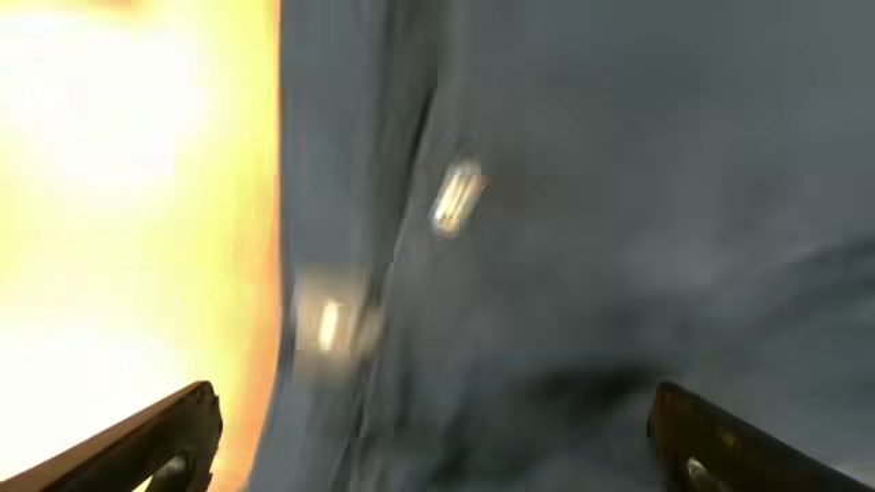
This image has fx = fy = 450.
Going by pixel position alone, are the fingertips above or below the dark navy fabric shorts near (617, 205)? below
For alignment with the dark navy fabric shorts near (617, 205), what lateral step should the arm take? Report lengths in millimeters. 94 millimeters right
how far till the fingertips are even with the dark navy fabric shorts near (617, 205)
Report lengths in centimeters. 14.8 centimeters
